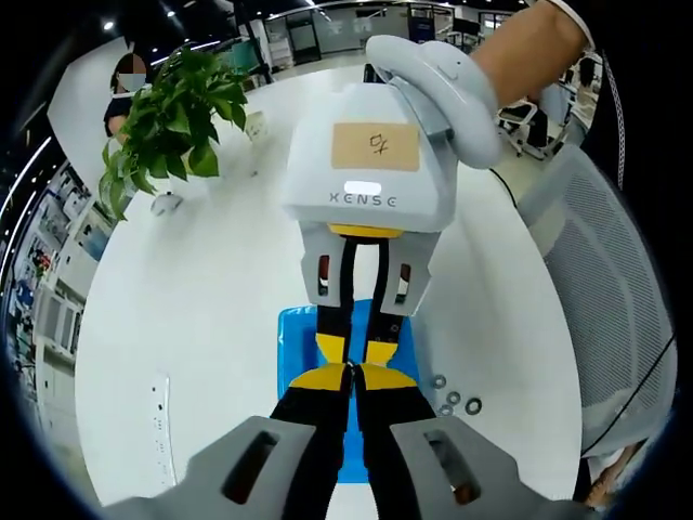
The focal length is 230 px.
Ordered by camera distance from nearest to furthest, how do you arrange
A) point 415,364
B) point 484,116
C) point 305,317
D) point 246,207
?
point 484,116
point 415,364
point 305,317
point 246,207

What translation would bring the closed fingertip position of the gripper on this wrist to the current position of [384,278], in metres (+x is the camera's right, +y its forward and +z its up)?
(0.018, 0.029, 0.047)

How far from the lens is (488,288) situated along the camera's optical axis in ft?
0.806

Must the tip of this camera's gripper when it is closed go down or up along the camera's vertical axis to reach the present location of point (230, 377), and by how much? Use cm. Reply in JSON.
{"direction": "down", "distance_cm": 8.5}

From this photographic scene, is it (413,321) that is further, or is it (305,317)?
(413,321)

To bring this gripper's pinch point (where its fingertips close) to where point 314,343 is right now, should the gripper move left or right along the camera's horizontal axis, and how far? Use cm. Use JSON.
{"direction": "left", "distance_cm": 4.4}

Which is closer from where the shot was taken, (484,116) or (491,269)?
(484,116)

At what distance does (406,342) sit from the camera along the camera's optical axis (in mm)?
188

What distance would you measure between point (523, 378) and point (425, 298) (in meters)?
0.161

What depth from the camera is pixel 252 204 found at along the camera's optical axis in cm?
38.9

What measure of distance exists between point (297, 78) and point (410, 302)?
1.506 metres

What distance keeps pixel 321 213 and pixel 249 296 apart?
0.851ft

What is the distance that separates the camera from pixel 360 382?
0.324 ft

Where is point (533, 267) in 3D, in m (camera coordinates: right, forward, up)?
(0.258, 0.248, -0.009)

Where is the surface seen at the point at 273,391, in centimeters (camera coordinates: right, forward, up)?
(-8.7, 21.5, -14.7)

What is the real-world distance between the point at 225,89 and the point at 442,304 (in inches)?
18.79

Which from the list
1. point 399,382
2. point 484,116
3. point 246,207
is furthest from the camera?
point 246,207

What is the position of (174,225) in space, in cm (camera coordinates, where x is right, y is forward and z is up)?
(-40.4, 40.6, 7.9)

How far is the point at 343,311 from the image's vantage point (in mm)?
150

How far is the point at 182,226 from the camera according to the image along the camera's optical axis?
39.7cm

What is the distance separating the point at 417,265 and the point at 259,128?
58.2 cm

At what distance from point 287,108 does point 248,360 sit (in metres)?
0.807

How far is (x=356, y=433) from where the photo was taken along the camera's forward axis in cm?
18.0

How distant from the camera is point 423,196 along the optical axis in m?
0.061

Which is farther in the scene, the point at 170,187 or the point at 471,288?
the point at 170,187

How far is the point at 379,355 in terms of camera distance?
0.152 meters

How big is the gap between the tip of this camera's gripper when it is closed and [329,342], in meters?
0.043
